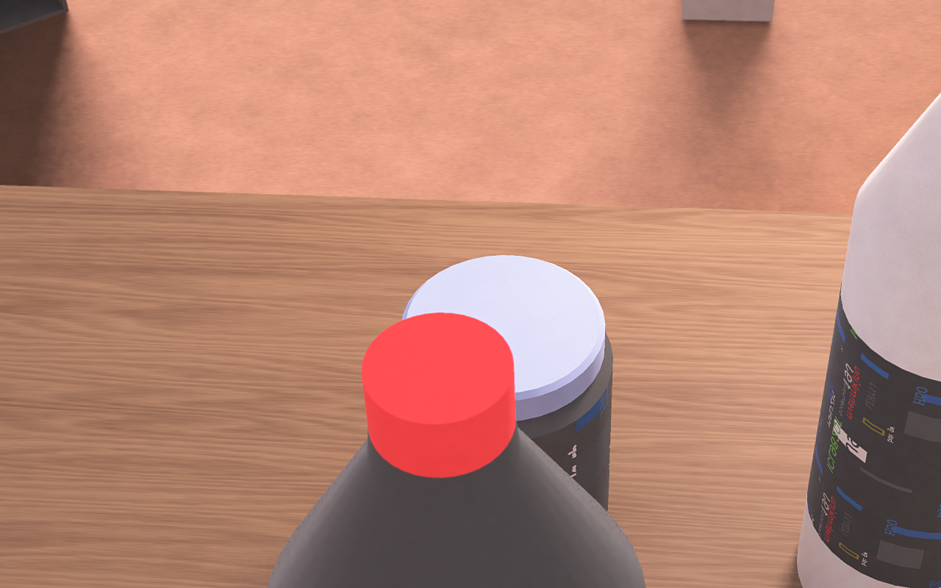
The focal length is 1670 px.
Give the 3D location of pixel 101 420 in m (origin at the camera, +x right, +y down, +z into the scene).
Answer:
(-0.163, 0.056, 0.737)

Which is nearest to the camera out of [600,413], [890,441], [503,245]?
[890,441]

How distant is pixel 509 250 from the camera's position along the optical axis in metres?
0.807

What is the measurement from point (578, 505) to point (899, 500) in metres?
0.252

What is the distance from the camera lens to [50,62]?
2.304 metres

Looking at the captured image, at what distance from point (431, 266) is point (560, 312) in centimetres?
18.9

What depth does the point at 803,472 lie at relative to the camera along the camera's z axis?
2.301 feet

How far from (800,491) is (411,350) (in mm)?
400

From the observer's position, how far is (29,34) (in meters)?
2.354

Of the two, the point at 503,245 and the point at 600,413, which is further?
the point at 503,245

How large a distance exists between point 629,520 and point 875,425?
151 mm

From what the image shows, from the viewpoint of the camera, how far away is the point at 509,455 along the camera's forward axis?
335 millimetres

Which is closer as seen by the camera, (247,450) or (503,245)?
(247,450)

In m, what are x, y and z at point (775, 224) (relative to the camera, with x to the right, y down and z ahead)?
(0.149, -0.034, 0.813)

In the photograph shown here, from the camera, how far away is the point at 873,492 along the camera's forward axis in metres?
0.584

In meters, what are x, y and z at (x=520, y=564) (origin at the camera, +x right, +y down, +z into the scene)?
(0.010, 0.055, 0.341)

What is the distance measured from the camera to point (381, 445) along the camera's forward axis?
1.078 feet

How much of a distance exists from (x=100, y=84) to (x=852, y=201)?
1.011 meters

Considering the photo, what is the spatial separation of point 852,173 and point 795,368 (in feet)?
4.534

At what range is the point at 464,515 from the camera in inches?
13.14

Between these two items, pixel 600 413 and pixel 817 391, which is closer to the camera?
pixel 600 413

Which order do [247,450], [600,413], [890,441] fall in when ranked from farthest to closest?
[247,450], [600,413], [890,441]

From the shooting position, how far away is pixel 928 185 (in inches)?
19.90
